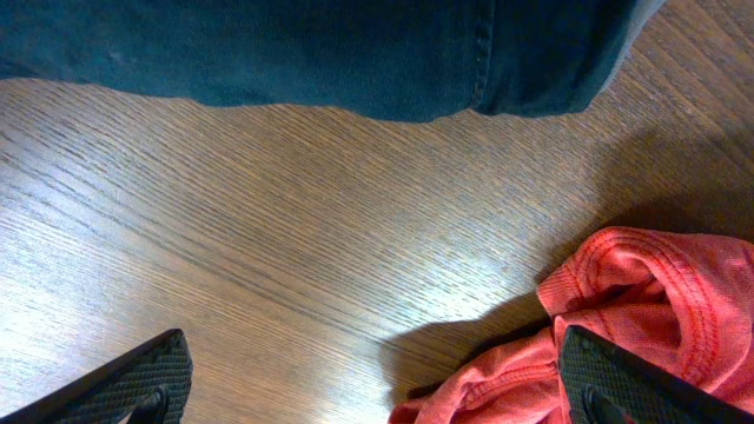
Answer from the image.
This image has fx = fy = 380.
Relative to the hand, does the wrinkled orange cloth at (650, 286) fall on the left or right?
The wrinkled orange cloth at (650, 286) is positioned to the gripper's right.
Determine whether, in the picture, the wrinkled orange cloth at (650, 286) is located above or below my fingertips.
In the picture, the wrinkled orange cloth at (650, 286) is above the fingertips.
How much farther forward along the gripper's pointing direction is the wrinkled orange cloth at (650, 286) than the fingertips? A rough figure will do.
In the pointing direction, the distance still to close between the jaws and the wrinkled orange cloth at (650, 286) is 6 cm.
